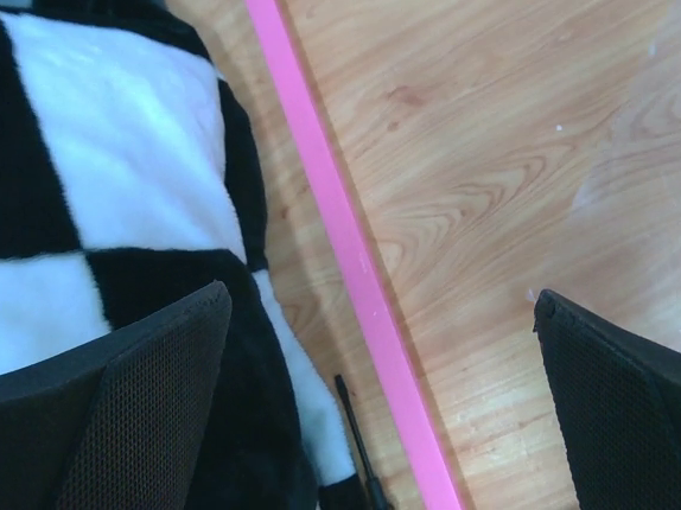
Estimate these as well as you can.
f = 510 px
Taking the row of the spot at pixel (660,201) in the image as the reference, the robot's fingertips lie below it.
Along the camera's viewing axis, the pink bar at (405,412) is 30 centimeters out.
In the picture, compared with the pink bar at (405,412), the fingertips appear higher.
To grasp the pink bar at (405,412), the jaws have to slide right.
